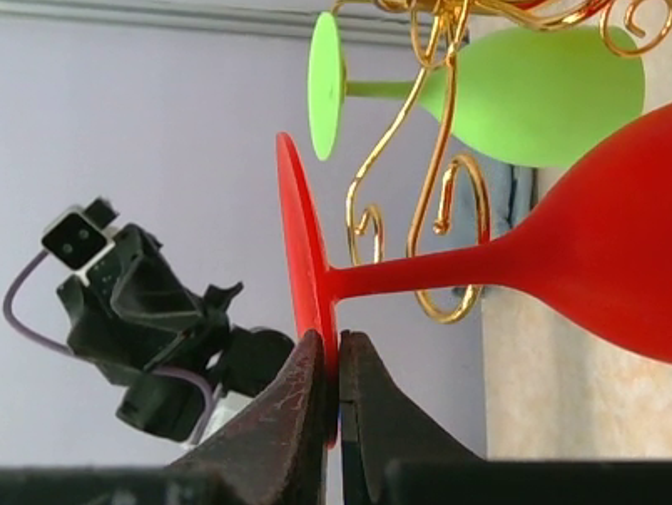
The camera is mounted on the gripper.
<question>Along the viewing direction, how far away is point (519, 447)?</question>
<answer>about 83.1 cm</answer>
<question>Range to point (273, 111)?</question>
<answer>about 97.4 cm</answer>
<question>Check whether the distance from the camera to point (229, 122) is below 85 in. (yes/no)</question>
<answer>yes</answer>
